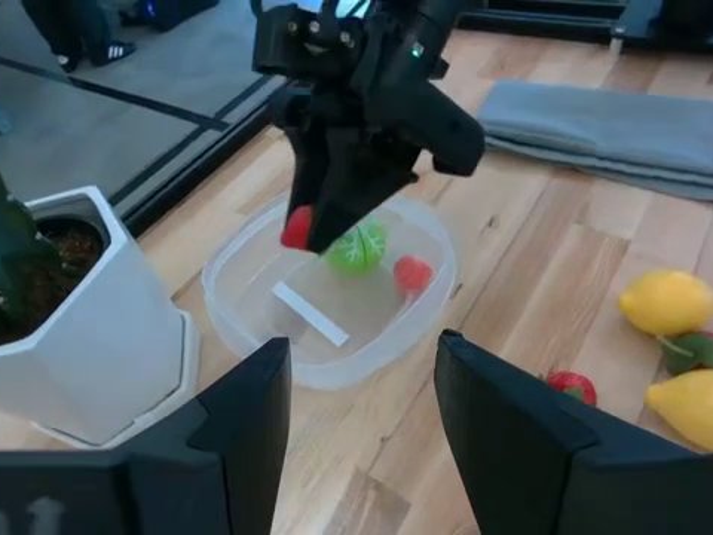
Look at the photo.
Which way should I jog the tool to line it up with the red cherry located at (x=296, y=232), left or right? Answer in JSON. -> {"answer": "left"}
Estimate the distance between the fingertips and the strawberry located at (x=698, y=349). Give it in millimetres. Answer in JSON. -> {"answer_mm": 277}
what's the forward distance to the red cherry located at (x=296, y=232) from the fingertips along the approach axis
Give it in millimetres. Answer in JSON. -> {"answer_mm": 211}
